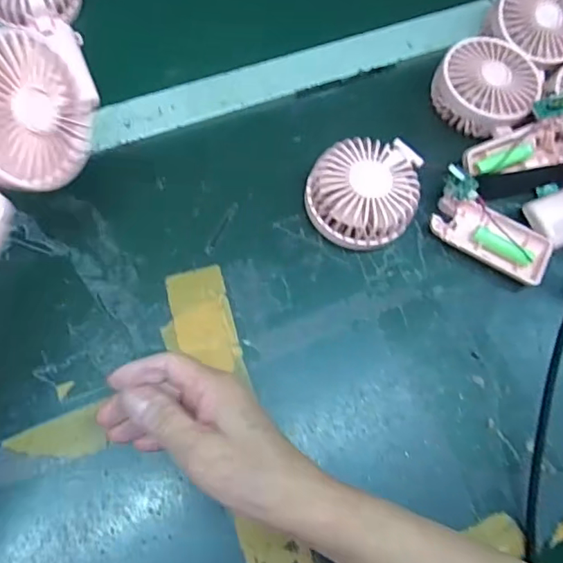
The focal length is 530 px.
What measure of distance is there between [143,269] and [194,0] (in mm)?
339

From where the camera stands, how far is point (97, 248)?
40.8 cm

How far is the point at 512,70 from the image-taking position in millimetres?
477

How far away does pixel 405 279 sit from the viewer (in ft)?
1.44

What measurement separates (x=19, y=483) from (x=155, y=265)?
176mm

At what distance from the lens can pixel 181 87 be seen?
0.46 m

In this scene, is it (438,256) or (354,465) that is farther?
(438,256)

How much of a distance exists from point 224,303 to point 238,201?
0.296 ft

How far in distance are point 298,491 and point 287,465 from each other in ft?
0.04

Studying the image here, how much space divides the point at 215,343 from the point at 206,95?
22.5cm

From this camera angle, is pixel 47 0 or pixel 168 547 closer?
pixel 168 547

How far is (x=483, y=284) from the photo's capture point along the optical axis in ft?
1.47

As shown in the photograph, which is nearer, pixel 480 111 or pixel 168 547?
pixel 168 547

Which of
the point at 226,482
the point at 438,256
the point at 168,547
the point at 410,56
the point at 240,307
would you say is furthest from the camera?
the point at 410,56

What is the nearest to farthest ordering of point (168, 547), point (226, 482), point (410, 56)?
1. point (226, 482)
2. point (168, 547)
3. point (410, 56)

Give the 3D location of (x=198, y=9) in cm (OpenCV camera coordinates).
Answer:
(-9.2, -30.3, 55.5)

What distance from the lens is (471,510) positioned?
39.0 centimetres

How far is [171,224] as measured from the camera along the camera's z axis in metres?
0.42

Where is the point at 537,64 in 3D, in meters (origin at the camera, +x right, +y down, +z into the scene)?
(0.230, -0.198, 0.487)

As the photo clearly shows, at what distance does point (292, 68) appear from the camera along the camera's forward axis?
48.8 cm

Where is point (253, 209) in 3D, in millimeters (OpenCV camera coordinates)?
(-25, -61, 438)

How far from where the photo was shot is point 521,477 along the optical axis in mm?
397

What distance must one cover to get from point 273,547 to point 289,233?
22.7 cm
